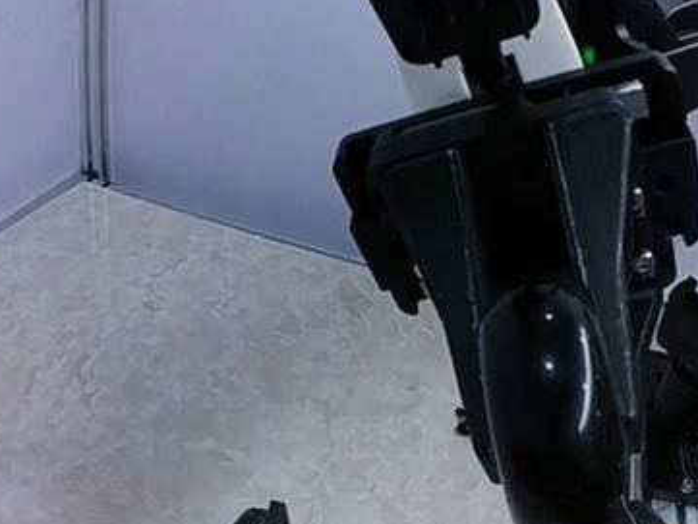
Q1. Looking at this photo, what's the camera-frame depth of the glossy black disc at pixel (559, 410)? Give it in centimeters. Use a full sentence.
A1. From the viewpoint of this photo, the glossy black disc at pixel (559, 410) is 10.0 cm away.

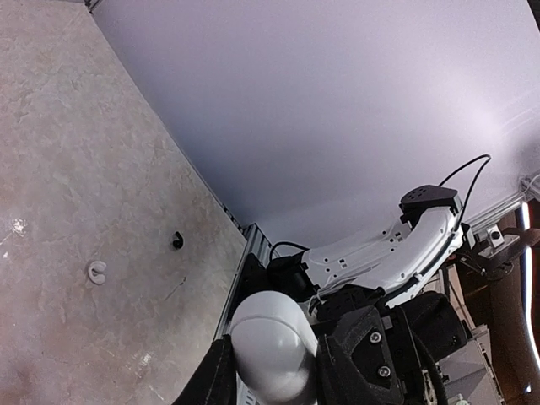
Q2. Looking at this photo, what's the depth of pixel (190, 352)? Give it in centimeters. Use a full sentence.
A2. From the viewpoint of this photo, pixel (190, 352) is 38.5 cm away.

